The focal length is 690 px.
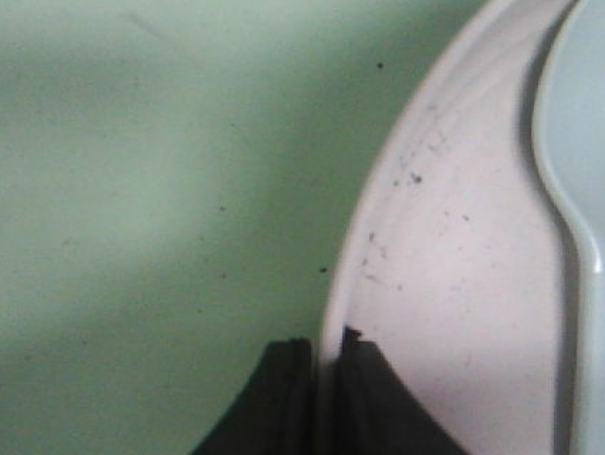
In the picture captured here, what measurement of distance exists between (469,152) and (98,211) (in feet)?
0.296

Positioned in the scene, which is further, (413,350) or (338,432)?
(413,350)

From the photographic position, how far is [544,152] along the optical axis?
0.164 metres

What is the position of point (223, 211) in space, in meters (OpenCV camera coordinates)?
(-0.021, -0.004, 0.185)

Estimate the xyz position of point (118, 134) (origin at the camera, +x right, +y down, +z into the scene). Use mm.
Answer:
(-46, -23, 177)

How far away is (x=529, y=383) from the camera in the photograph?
0.167 meters

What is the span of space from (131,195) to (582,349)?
119mm

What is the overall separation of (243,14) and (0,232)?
8.5 centimetres

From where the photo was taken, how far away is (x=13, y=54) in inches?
6.70

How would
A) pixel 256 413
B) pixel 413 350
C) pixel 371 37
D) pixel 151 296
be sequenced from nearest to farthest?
pixel 256 413 → pixel 413 350 → pixel 151 296 → pixel 371 37

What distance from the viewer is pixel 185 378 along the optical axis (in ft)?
0.571

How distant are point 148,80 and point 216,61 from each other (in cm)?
1.9

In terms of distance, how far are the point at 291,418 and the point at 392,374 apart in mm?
20

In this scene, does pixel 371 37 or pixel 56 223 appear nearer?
pixel 56 223

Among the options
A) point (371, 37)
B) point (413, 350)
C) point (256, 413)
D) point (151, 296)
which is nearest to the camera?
point (256, 413)

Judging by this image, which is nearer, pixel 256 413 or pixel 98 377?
pixel 256 413

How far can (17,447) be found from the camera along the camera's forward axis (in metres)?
0.157

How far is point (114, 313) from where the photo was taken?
17.0cm

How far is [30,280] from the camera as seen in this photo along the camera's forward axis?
0.164 meters

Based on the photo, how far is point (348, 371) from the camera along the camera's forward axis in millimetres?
107

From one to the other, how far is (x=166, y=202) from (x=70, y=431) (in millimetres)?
59

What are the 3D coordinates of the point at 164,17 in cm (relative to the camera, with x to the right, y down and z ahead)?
(-3.6, -5.5, 18.5)

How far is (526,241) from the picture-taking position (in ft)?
0.547
